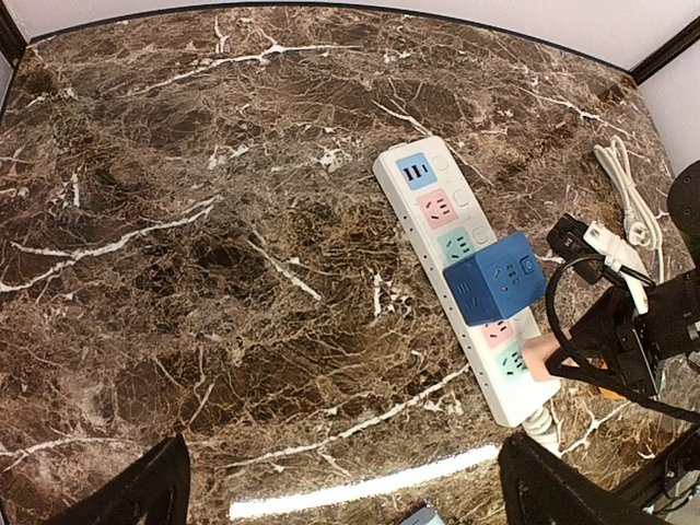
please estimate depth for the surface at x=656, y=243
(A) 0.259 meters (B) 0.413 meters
B
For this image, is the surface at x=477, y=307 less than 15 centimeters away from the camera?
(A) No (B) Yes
A
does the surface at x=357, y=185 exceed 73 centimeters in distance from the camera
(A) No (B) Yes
A
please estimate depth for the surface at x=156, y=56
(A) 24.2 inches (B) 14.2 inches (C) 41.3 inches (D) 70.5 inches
B
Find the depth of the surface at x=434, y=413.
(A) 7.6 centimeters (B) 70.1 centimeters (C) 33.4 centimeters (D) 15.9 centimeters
C
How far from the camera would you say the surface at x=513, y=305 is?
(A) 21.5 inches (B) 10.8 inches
B
